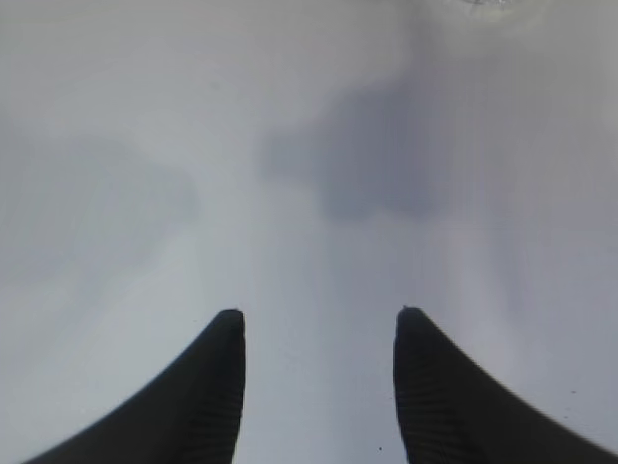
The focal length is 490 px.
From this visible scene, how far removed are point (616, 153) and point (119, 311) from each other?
0.268 metres

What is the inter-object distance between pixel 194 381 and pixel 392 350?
0.182 meters

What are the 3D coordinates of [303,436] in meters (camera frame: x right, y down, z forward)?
(-0.002, 0.101, 0.250)

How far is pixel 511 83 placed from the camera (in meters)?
0.257

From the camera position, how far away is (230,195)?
9.57 inches

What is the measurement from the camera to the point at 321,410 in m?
0.251

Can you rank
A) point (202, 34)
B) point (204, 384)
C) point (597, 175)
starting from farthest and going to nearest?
point (597, 175) → point (202, 34) → point (204, 384)

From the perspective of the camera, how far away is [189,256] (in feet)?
0.793

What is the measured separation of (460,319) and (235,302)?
0.115 metres

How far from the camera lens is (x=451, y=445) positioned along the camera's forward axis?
0.259ft

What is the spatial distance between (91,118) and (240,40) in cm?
8.1

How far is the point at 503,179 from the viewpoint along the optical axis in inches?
10.15

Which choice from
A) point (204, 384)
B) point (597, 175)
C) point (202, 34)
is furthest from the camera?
point (597, 175)

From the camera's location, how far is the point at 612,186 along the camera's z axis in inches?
10.40

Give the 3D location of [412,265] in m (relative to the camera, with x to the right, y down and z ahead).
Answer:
(0.053, 0.017, 0.254)

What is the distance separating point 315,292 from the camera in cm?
24.9

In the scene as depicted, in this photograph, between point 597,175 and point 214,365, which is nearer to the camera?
point 214,365

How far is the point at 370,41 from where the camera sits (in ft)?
0.814

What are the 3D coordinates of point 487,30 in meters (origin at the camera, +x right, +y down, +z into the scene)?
(0.093, -0.105, 0.254)

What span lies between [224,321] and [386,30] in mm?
193

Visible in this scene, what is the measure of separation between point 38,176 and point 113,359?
0.093 metres

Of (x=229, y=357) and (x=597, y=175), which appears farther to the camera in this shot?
(x=597, y=175)

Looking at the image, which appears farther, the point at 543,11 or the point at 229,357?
the point at 543,11
